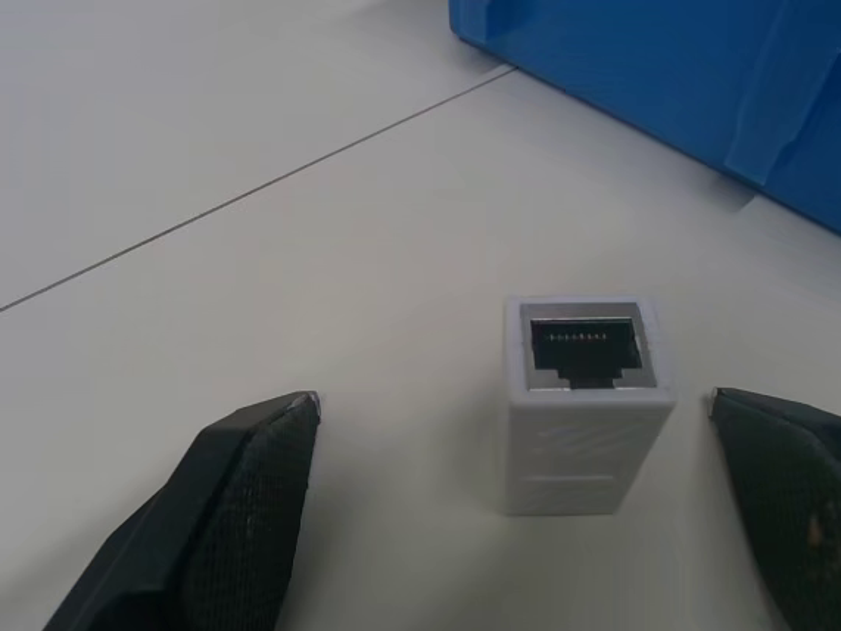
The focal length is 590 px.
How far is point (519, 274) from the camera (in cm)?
12.9
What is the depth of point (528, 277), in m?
0.13
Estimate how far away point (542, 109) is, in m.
0.17
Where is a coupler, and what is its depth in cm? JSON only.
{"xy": [586, 401], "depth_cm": 7.3}
